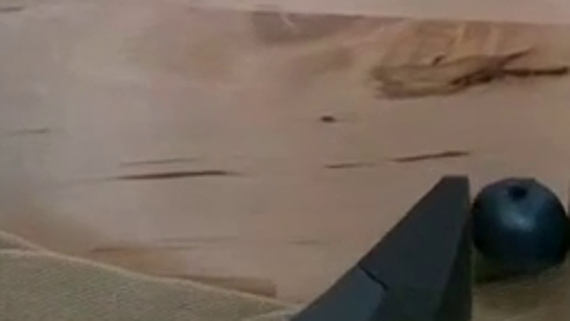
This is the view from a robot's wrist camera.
Prompt: When you look at this picture and think about how far things are from the camera, which would you say is nearer, the spot at <549, 119> or the spot at <42, 243>?
(A) the spot at <42, 243> (B) the spot at <549, 119>
Response: B

Prompt: In this picture, how far from the camera is the spot at <119, 191>?
(A) 13 cm (B) 22 cm (C) 38 cm (D) 67 cm
Response: A

Prompt: The spot at <119, 191> from the spot at <405, 42>, distance?
(A) 3 cm (B) 5 cm (C) 2 cm (D) 1 cm
Response: B

Prompt: At what distance from the camera does the spot at <357, 193> appear?
(A) 12 cm (B) 29 cm (C) 45 cm (D) 18 cm
Response: A

Prompt: Estimate the true distance between the spot at <129, 132> and the spot at <357, 193>. [centimeters] No need to be exact.
Response: 4 cm.

Prompt: what depth is the spot at <129, 132> at
(A) 6 cm (B) 2 cm (C) 12 cm (D) 3 cm
Response: C

Prompt: Estimate the camera's range to the spot at <300, 201>.
(A) 12 cm (B) 6 cm (C) 3 cm
Response: A

